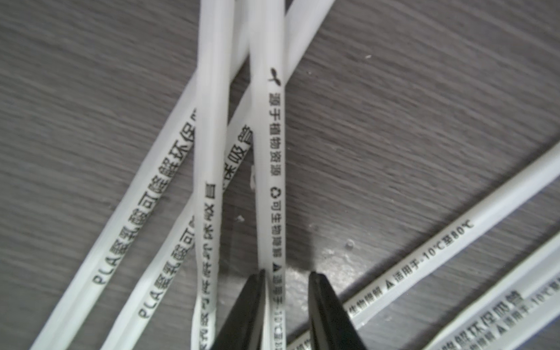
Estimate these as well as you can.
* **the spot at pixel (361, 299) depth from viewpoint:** 4.3 inches
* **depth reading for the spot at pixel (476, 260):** 4.2 inches
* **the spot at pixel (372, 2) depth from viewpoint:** 3.1 inches
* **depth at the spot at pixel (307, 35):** 3.0 inches
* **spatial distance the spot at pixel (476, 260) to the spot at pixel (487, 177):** 1.5 inches
